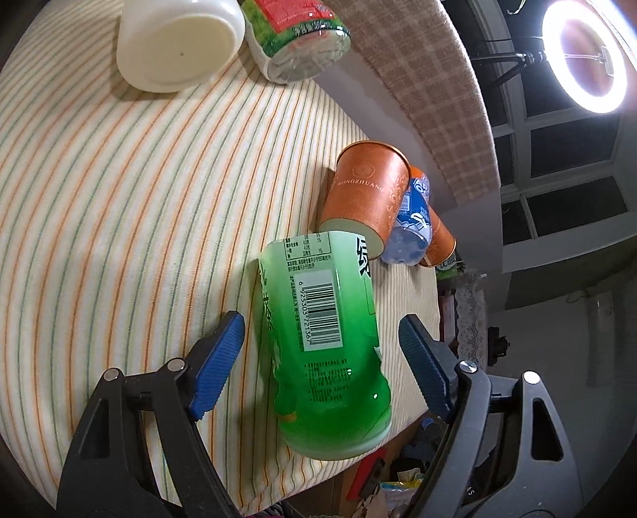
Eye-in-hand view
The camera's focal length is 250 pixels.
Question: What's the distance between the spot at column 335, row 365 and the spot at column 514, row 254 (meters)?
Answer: ~2.098 meters

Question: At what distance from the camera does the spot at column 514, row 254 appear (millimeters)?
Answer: ~1508 millimeters

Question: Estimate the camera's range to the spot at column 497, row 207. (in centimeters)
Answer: ~52.0 centimeters

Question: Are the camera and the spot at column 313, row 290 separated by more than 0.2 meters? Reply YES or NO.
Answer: NO

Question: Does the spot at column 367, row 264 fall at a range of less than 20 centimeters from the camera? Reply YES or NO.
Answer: YES

